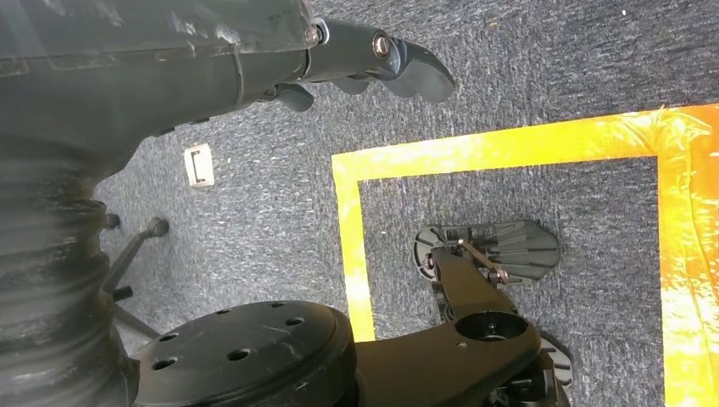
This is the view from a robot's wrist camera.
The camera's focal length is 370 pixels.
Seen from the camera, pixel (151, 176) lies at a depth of 1232 millimeters.
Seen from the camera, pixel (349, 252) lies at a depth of 805 millimeters.
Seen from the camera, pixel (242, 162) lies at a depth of 966 millimeters.
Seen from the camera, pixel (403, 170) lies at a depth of 701 millimeters.
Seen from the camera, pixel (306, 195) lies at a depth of 856 millimeters.
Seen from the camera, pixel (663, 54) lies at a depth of 467 millimeters.
